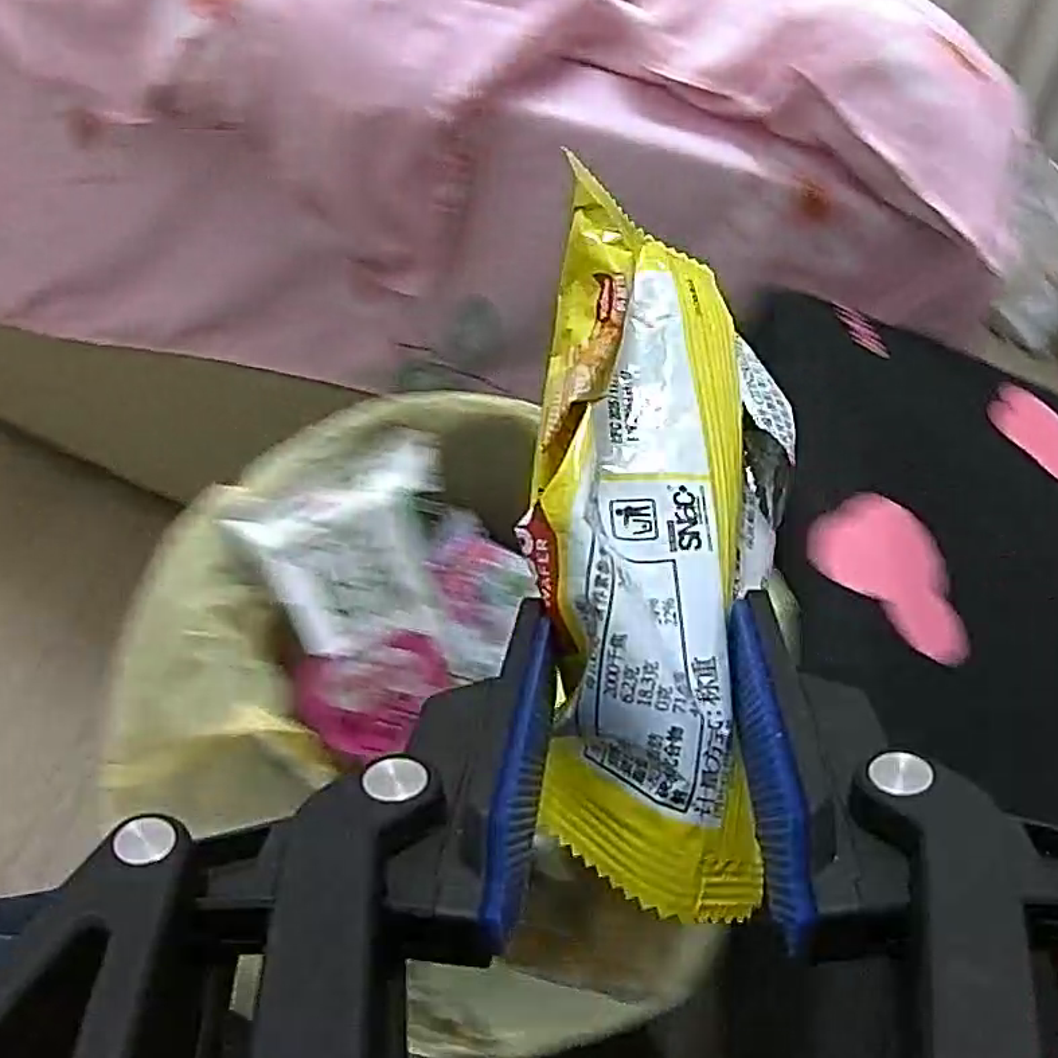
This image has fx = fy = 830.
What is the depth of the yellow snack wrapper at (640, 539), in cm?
11.9
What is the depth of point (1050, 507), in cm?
42.5
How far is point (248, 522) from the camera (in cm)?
28.3
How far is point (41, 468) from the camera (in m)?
0.855
